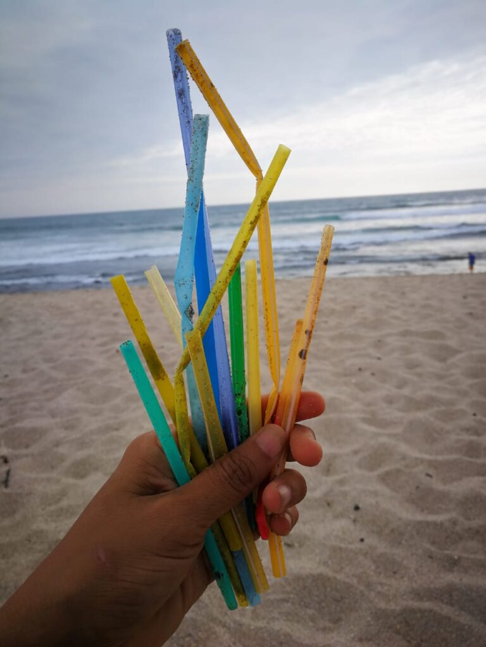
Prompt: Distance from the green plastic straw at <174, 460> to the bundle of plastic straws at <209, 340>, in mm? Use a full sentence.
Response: A straight line from the bundle of plastic straws at <209, 340> to the green plastic straw at <174, 460> would be 63 mm long.

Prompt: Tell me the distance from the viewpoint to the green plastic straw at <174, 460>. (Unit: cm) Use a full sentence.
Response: The distance between the lens and the green plastic straw at <174, 460> is 26 cm.

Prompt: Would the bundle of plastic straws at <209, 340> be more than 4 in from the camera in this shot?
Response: Yep.

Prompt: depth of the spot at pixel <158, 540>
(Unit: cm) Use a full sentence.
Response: The camera sees the spot at pixel <158, 540> at a depth of 24 cm.

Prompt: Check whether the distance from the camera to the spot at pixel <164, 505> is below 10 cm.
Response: Nope.

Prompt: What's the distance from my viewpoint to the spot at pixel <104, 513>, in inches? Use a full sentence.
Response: Seen from the camera, the spot at pixel <104, 513> lies at a depth of 10 in.

